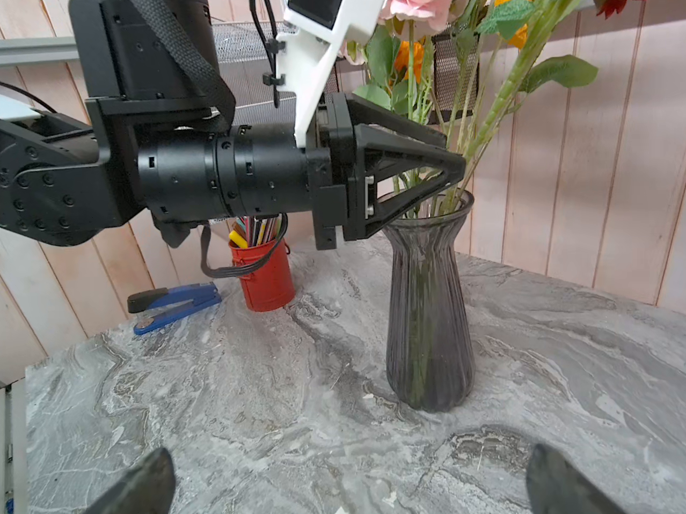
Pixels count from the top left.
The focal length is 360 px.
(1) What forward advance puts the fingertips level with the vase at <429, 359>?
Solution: The vase at <429, 359> is 0.237 metres ahead.
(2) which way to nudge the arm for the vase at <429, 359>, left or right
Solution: My answer: right.
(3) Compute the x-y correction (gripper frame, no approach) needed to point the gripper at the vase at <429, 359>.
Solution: Move 0.078 metres right and 0.169 metres down.
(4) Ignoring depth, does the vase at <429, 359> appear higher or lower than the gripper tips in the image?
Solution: The vase at <429, 359> is higher in the image.
